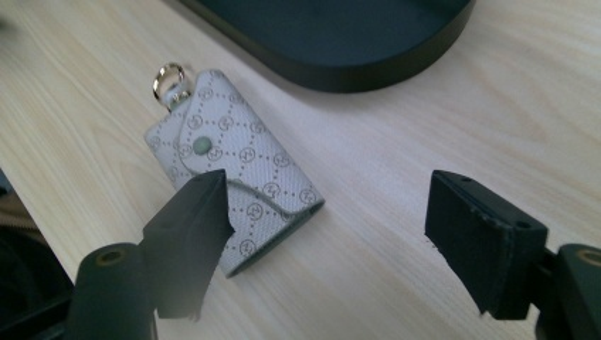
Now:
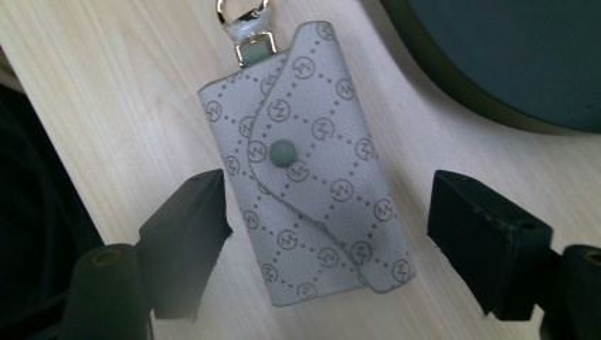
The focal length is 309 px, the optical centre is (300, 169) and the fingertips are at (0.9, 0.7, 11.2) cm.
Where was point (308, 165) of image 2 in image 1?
[220, 147]
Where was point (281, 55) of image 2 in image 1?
[192, 95]
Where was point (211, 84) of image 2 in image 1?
[152, 127]
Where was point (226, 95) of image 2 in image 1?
[162, 130]
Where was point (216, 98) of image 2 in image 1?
[155, 134]
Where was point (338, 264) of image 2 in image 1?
[263, 213]
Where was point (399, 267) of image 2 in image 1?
[304, 194]
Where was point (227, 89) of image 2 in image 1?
[162, 127]
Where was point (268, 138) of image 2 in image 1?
[191, 140]
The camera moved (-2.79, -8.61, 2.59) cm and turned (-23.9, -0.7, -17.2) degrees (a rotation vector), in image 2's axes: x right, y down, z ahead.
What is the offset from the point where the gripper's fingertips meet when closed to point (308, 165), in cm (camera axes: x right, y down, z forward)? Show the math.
Match in image 1: (220, 147)
Lens distortion: small
Without the rotation = (220, 147) rotated by (23.9, 0.7, 17.2) degrees = (245, -20)
Disparity in y = -20 - 165 = -185 px
Pixels from centre = -20 - 169 = -189 px
Depth = (focal length · move down - pixels from centre · move ahead) / disparity = (309 · (-8.61) - (-189) · 2.59) / (-185) = (-2660.49 - (-489.51)) / (-185) = -2170.98 / (-185) = 11.7 cm
Right of the camera = (x - centre x) · depth / focal length = (308 - 300) · 11.7 / 309 = 0.3 cm
Down from the camera = (y - centre y) · depth / focal length = (165 - 169) · 11.7 / 309 = -0.2 cm
From the fingertips = (right, down, depth) - fingertips = (0.3, -0.2, 11.7) - (0.9, 0.7, 11.2) = (-0.6, -0.9, 0.5) cm
Between the fingers? maybe
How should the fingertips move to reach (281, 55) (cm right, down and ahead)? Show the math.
Match in image 1: (192, 95)
Lens distortion: small
Without the rotation = (192, 95) rotated by (23.9, 0.7, 17.2) degrees = (226, -104)
Disparity in y = -104 - 55 = -159 px
Pixels from centre = -104 - 169 = -273 px
Depth = (focal length · move down - pixels from centre · move ahead) / disparity = (309 · (-8.61) - (-273) · 2.59) / (-159) = (-2660.49 - (-707.07)) / (-159) = -1953.42 / (-159) = 12.3 cm
Right of the camera = (x - centre x) · depth / focal length = (281 - 300) · 12.3 / 309 = -0.8 cm
Down from the camera = (y - centre y) · depth / focal length = (55 - 169) · 12.3 / 309 = -4.5 cm
From the fingertips = (right, down, depth) - fingertips = (-0.8, -4.5, 12.3) - (0.9, 0.7, 11.2) = (-1.7, -5.2, 1.1) cm
Between the fingers? no
